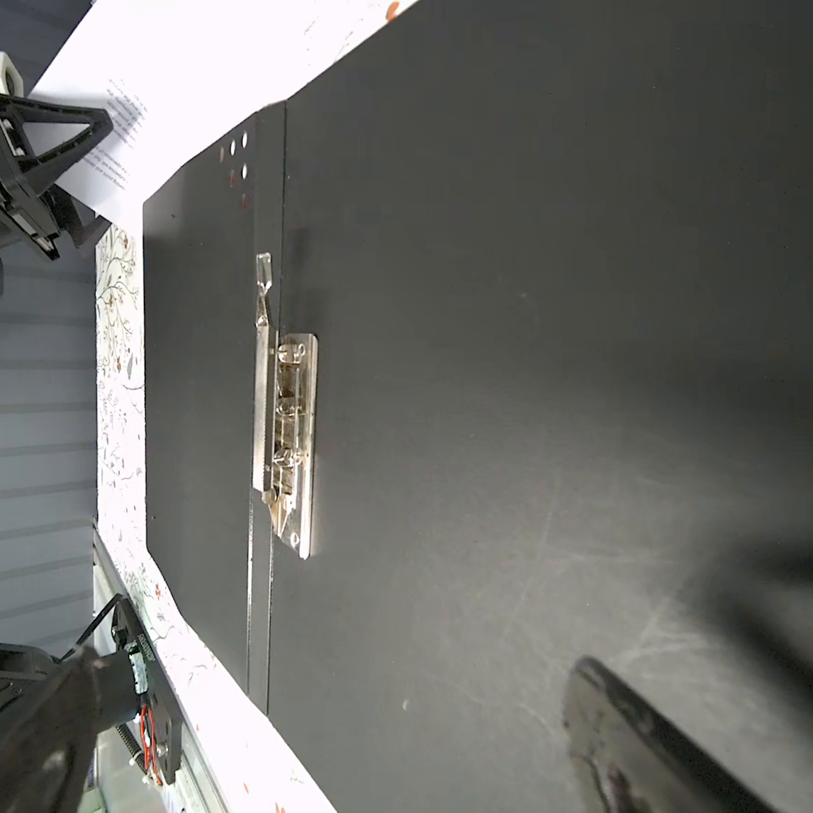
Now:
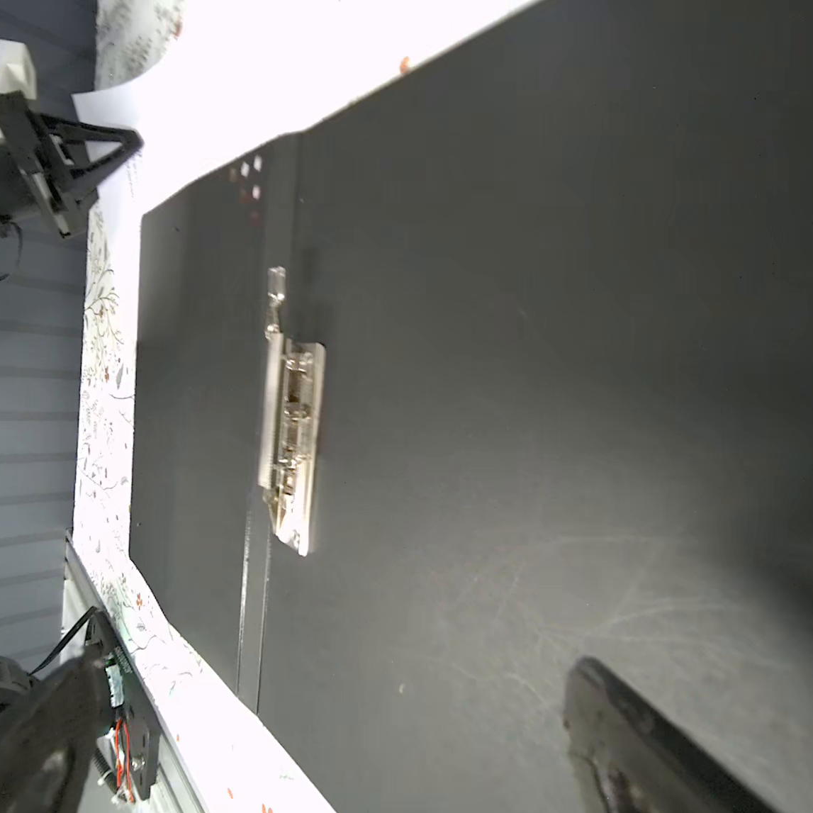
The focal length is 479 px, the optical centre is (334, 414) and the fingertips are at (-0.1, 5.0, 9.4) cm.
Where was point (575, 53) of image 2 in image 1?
out of view
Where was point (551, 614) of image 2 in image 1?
[561, 640]
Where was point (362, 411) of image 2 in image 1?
[358, 406]
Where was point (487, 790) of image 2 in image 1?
out of view
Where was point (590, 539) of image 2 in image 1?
[600, 559]
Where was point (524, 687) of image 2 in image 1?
[533, 718]
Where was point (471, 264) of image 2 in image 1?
[468, 242]
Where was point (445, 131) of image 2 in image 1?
[437, 87]
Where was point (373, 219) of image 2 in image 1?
[363, 194]
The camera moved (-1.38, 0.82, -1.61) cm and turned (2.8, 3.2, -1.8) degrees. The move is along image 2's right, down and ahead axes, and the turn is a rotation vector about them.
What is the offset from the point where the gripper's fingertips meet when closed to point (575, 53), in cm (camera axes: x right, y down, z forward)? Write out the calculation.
Same point in image 1: out of view, so can't triangulate
Depth by eye ≈ 14.0 cm
Right of the camera ≈ 7.1 cm
Down from the camera ≈ -9.9 cm
Offset = (right, down, depth) − fingertips = (7.1, -9.9, 14.0) − (-0.1, 5.0, 9.4) = (7.2, -14.9, 4.6) cm
If I closed now, would that point be between the fingertips? no
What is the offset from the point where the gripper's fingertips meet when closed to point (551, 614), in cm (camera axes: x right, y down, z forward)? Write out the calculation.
Same point in image 1: (561, 640)
Lens distortion: small
Corrected for the turn = (561, 640) rotated by (-2.8, -3.2, 1.8) degrees = (527, 670)
Shift in y = 670 − 614 = 56 px
Pixels from centre = 670 − 414 = 256 px
Depth = (focal length × move down − pixels from centre × move ahead) ÷ shift = (479 × 0.82 − 256 × (-1.61)) ÷ 56 = (392.78 − (-412.16)) ÷ 56 = 804.94 ÷ 56 = 14.4 cm
Right of the camera ≈ 6.6 cm
Down from the camera ≈ 5.7 cm
Offset = (right, down, depth) − fingertips = (6.6, 5.7, 14.4) − (-0.1, 5.0, 9.4) = (6.7, 0.7, 5.0) cm
If I closed now, would that point be between the fingertips? no
